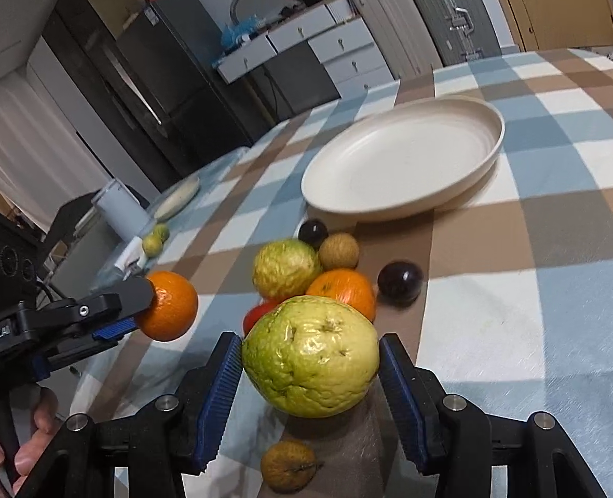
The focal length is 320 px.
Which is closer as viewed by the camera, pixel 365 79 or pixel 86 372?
pixel 86 372

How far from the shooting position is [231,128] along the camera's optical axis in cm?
203.5

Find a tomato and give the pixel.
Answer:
[256,315]

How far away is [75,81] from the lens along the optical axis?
204.0 centimetres

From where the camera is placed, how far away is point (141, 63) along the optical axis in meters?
1.788

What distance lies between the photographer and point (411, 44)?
138.1 centimetres

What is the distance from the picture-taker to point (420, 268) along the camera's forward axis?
0.192m

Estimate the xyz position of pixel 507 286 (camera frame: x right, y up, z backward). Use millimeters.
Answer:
(110, -20, -149)

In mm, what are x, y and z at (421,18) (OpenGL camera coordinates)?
(585, 1201, -1249)

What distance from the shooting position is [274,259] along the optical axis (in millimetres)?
201

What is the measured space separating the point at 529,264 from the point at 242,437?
19.8 cm

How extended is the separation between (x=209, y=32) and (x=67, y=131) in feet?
6.215

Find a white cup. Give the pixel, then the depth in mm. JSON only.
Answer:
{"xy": [121, 211], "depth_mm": 1010}

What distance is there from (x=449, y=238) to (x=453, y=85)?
32.3cm

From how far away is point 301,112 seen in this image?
2.297m

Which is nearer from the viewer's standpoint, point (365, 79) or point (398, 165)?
point (398, 165)

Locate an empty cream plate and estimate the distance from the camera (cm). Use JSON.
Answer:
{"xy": [404, 167], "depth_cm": 28.2}

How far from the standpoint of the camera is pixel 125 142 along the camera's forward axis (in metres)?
2.472

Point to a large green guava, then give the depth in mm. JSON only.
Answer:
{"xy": [310, 364], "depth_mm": 104}

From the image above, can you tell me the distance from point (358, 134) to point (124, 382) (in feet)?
1.238

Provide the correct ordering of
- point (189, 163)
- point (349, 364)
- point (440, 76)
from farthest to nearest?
point (189, 163) → point (440, 76) → point (349, 364)
